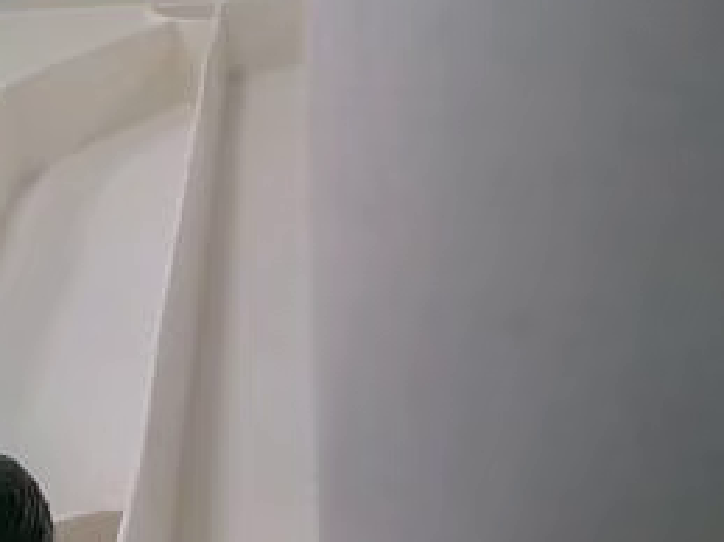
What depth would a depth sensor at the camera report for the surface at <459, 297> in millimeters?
54 millimetres or so.
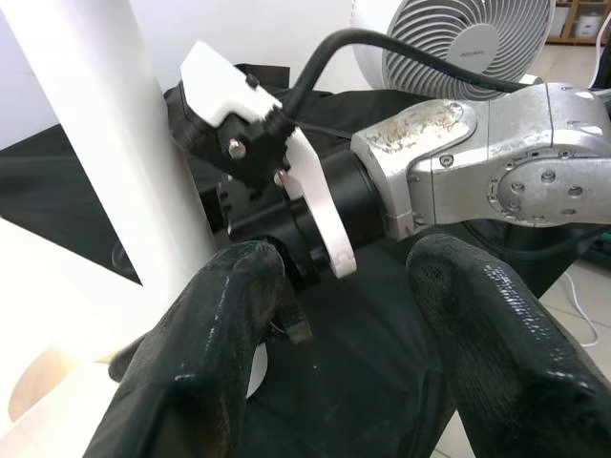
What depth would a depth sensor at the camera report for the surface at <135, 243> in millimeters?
167 millimetres or so.
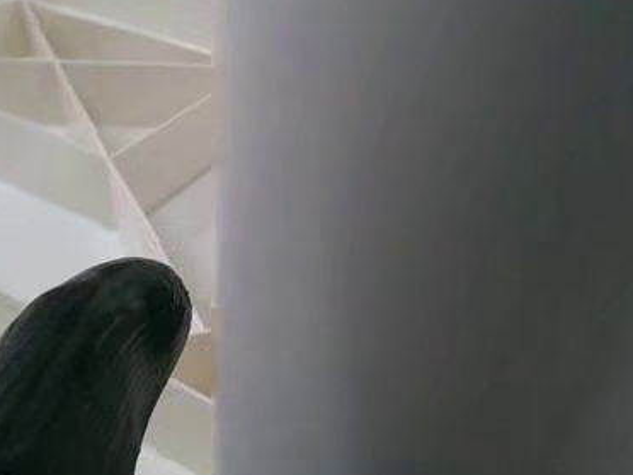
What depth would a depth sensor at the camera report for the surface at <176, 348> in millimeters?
90 millimetres or so.
